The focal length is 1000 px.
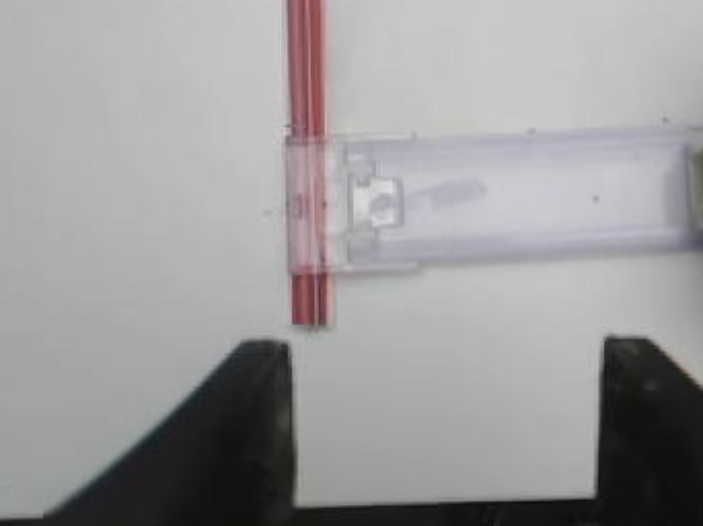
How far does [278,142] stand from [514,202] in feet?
0.230

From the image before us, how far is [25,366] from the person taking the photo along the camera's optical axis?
295 mm

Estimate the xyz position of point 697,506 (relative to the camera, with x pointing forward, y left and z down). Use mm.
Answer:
(81, -28, 20)

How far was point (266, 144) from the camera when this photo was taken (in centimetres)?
29.2

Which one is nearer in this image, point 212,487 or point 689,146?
point 212,487

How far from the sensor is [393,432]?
283 mm

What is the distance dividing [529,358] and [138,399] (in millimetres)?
109

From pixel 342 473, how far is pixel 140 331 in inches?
2.71

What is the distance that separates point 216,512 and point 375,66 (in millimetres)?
217

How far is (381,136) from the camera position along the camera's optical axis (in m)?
0.287

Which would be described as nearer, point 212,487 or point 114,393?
point 212,487

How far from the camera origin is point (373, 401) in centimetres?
28.4

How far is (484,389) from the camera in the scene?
0.920 ft

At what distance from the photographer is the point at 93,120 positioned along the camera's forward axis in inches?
11.73

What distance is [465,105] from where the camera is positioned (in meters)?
0.287

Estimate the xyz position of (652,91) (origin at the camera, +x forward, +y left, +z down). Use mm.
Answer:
(281, -87, -49)

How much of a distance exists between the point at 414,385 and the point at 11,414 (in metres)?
0.112

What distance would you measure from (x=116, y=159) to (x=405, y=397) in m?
0.107

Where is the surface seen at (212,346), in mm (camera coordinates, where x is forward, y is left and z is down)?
(290, 38, 23)

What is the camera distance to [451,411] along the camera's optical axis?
281 millimetres
